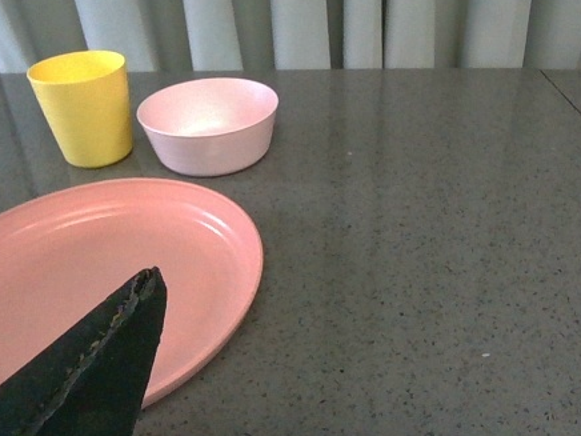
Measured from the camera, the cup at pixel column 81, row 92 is 41 cm away.
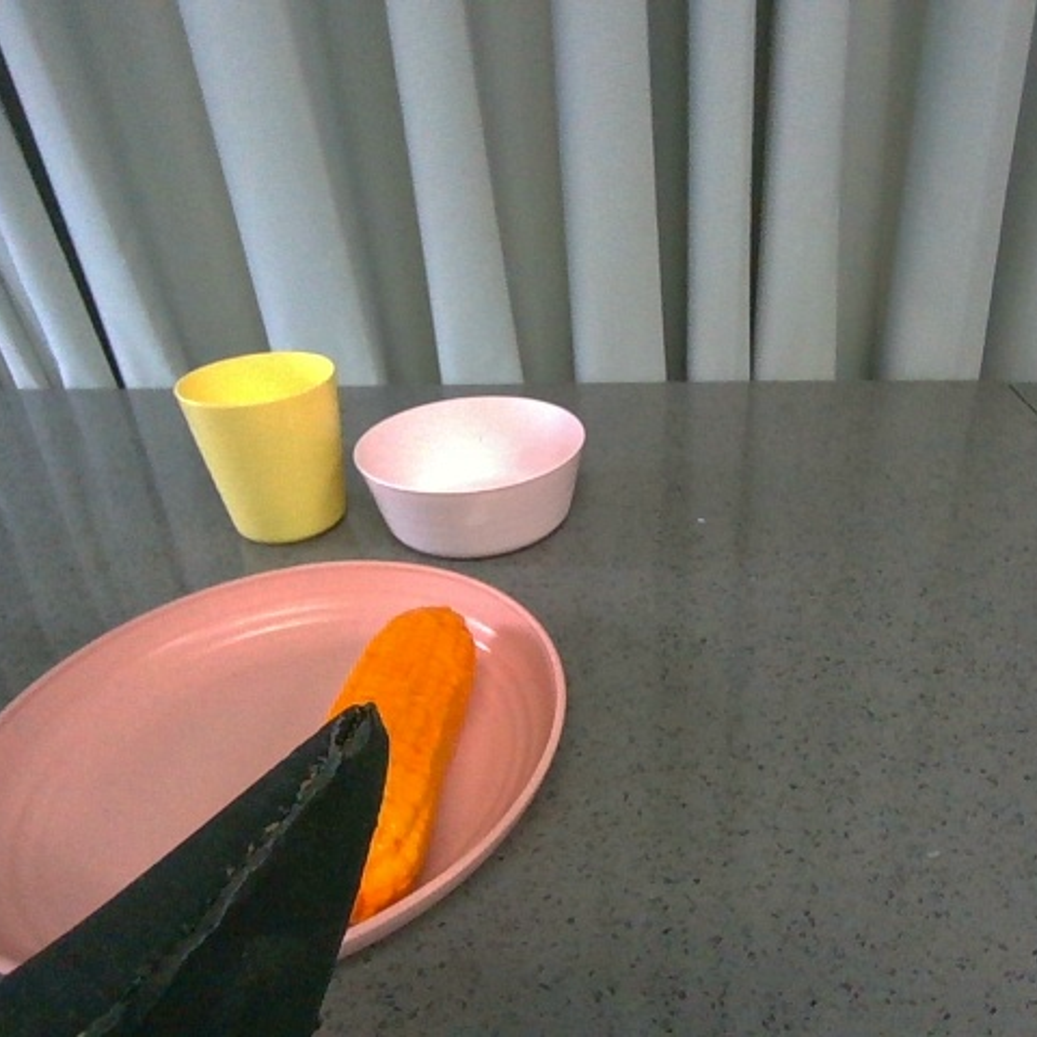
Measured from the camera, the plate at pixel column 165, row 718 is 33 cm away.
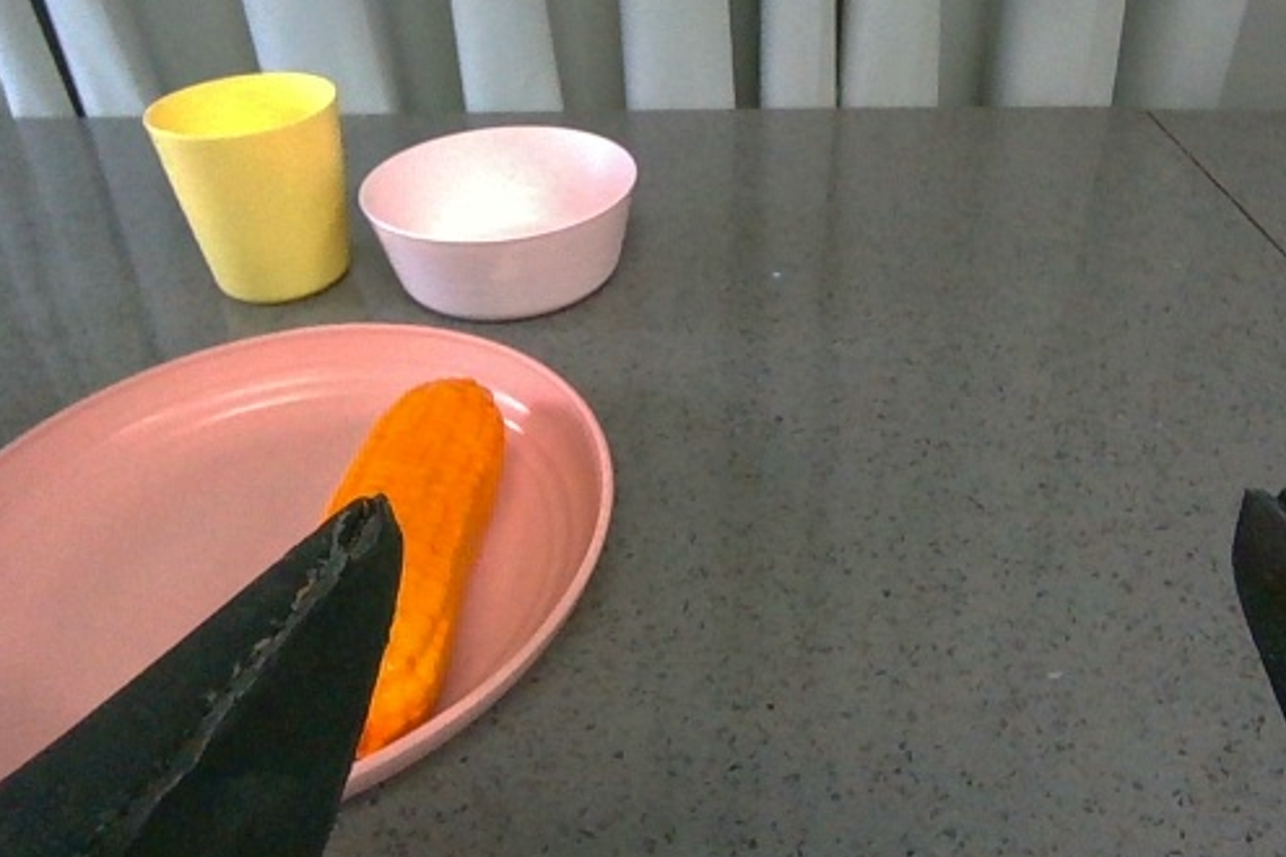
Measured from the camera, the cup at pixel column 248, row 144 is 40 cm away.
